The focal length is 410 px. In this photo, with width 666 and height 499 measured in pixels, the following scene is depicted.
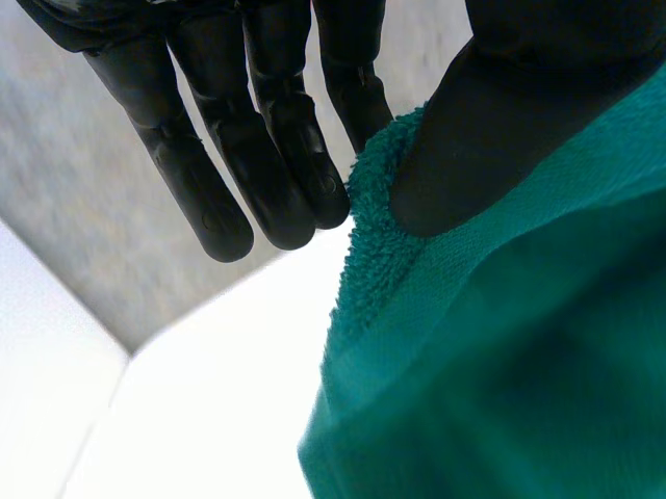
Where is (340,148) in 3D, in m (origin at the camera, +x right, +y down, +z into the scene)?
(0.011, -0.171, 0.663)

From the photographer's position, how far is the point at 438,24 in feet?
2.102

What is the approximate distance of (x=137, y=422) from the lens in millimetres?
452

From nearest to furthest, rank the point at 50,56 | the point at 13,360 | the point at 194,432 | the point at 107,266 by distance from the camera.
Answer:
1. the point at 194,432
2. the point at 13,360
3. the point at 50,56
4. the point at 107,266

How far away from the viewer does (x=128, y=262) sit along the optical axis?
25.15 inches

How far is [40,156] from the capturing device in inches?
22.44

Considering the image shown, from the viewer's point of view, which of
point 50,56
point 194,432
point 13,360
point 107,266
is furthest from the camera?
point 107,266

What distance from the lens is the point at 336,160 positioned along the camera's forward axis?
668 millimetres

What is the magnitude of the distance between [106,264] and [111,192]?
0.114m

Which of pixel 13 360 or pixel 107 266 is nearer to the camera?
pixel 13 360

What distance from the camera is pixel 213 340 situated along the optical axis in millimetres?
535

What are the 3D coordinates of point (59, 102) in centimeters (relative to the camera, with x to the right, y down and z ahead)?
(-37.7, -20.8, 55.7)

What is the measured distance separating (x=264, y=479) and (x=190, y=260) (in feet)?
1.456

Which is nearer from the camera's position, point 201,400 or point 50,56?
point 201,400

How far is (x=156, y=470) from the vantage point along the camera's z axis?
358 millimetres

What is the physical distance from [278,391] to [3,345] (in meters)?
0.325

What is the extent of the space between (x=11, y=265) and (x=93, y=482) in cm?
31.6

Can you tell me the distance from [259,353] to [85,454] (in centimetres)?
22.6

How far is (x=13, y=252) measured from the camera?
1.811ft

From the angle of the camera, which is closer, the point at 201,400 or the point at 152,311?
the point at 201,400

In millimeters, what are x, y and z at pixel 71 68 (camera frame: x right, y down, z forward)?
(-356, -251, 548)

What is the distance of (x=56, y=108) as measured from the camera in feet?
1.831

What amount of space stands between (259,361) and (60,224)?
40.2 cm
